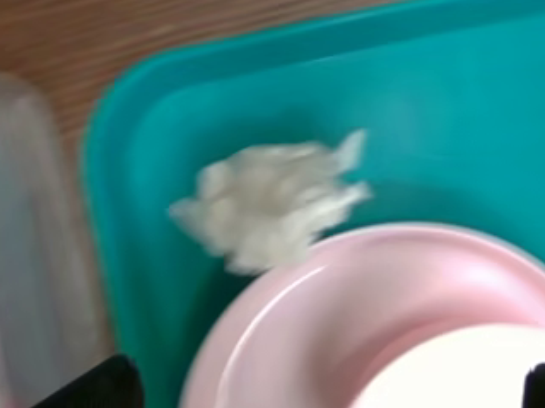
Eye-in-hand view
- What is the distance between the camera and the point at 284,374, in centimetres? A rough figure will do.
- about 24 centimetres
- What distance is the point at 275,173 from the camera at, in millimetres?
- about 224 millimetres
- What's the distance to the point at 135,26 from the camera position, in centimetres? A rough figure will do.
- about 25 centimetres
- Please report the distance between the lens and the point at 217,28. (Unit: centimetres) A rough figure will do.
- about 25 centimetres
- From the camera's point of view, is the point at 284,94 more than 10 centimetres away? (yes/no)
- yes
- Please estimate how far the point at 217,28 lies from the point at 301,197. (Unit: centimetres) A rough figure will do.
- about 9 centimetres
